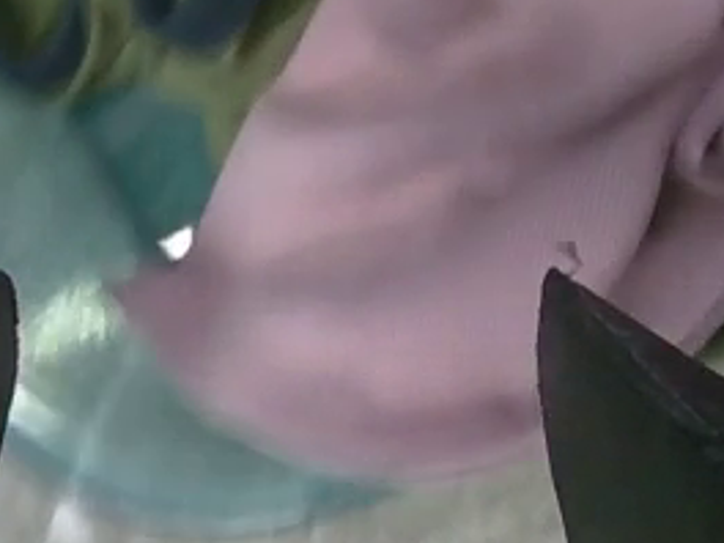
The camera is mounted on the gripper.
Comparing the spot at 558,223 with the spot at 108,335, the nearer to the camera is the spot at 558,223.
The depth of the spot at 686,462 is 9.2 cm.
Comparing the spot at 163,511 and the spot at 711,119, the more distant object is the spot at 163,511.
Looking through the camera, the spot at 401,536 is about 33.0 cm away.
